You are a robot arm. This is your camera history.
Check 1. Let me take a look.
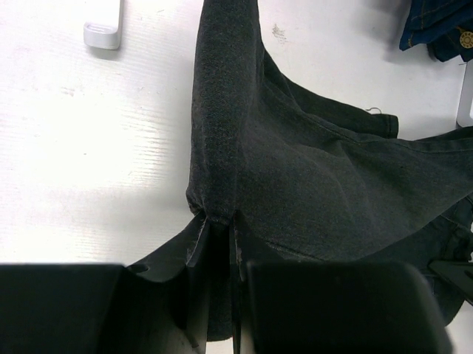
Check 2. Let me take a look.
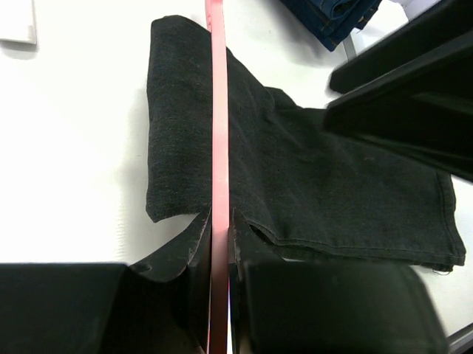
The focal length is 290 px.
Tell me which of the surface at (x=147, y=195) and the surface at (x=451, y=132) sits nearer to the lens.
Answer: the surface at (x=451, y=132)
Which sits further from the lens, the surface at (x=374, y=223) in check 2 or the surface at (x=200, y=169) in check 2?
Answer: the surface at (x=374, y=223) in check 2
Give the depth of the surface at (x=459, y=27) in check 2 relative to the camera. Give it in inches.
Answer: 4.9 inches
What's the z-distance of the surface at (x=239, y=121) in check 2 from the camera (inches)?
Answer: 11.2 inches
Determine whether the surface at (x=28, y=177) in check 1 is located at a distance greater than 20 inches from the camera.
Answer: no
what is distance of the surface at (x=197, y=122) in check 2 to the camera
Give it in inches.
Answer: 7.9 inches
